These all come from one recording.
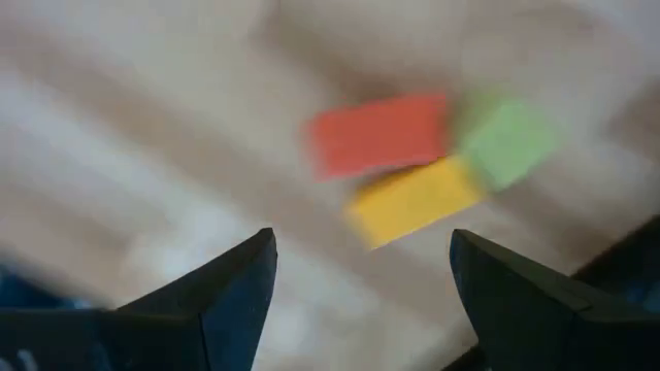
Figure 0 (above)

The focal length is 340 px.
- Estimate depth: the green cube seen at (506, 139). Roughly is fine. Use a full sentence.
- Relative to the camera, the green cube seen at (506, 139) sits at a depth of 0.16m.
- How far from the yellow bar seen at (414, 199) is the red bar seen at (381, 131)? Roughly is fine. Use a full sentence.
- The actual distance between the red bar seen at (381, 131) and the yellow bar seen at (414, 199) is close to 0.04m.
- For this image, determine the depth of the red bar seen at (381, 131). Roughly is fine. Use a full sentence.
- The range from the camera to the red bar seen at (381, 131) is 0.15m.
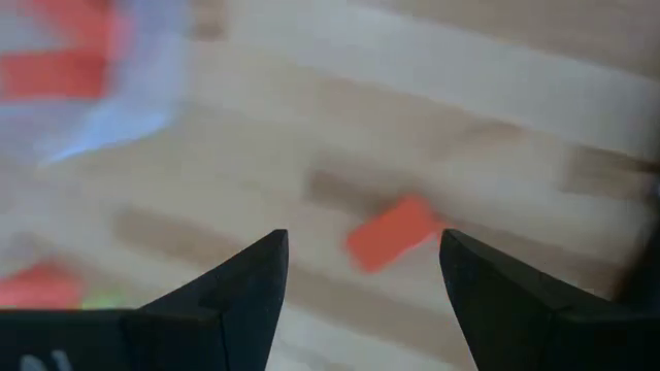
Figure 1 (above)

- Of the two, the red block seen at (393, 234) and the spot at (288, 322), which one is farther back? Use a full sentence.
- Between the spot at (288, 322) and the red block seen at (393, 234), the one that lies farther from the camera is the spot at (288, 322).
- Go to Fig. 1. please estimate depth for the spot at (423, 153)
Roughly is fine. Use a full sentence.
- The distance from the camera to the spot at (423, 153) is 0.22m.
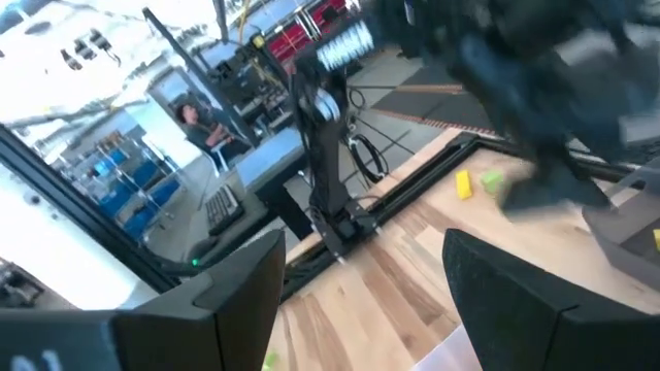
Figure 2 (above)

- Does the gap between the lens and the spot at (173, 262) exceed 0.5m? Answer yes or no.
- yes
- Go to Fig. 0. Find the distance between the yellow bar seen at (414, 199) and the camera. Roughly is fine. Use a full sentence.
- The picture puts the yellow bar seen at (414, 199) at a depth of 0.16m.
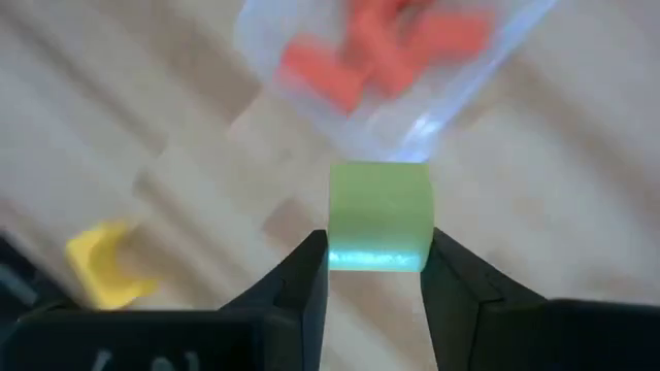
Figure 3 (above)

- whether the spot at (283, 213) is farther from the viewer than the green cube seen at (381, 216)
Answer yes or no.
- yes
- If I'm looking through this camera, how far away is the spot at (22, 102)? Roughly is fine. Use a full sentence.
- The distance from the camera to the spot at (22, 102) is 0.25m.
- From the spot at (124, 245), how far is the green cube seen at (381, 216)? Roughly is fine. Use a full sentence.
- Taking depth into account, the spot at (124, 245) and the green cube seen at (381, 216) are 0.25m apart.
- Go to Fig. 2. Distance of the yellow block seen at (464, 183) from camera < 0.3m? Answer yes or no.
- no
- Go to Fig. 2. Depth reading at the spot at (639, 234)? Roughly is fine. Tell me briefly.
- From the lens, the spot at (639, 234) is about 0.42m away.
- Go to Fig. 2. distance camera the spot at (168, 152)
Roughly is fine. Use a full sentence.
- The distance between the lens and the spot at (168, 152) is 4.79m.
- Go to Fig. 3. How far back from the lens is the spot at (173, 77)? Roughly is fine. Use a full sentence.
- Along the camera's viewing axis, the spot at (173, 77) is 0.26m out.
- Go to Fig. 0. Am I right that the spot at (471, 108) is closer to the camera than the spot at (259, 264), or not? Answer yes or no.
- no
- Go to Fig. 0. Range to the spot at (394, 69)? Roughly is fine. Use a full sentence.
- The picture puts the spot at (394, 69) at a depth of 0.15m.
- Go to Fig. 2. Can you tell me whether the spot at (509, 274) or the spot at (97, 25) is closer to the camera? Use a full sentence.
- Between the spot at (509, 274) and the spot at (97, 25), the lens is nearest to the spot at (509, 274).
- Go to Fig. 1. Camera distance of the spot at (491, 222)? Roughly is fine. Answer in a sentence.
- The distance from the camera to the spot at (491, 222) comes out to 0.22m.
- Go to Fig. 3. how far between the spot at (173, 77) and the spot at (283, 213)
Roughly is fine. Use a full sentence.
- A string stretched from the spot at (173, 77) to the spot at (283, 213) would measure 0.14m.
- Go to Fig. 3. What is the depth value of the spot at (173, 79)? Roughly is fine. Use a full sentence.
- As far as I can tell, the spot at (173, 79) is 0.26m from the camera.
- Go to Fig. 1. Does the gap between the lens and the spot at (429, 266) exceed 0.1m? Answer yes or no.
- yes
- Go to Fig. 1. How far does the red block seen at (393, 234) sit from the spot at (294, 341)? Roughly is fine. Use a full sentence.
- The estimated distance from the red block seen at (393, 234) to the spot at (294, 341) is 0.13m.
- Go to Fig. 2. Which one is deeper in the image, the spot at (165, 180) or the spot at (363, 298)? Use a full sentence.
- Of the spot at (363, 298) and the spot at (165, 180), the more remote from the camera is the spot at (165, 180).
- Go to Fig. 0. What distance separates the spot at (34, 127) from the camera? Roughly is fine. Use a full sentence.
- The camera sees the spot at (34, 127) at a depth of 0.18m.
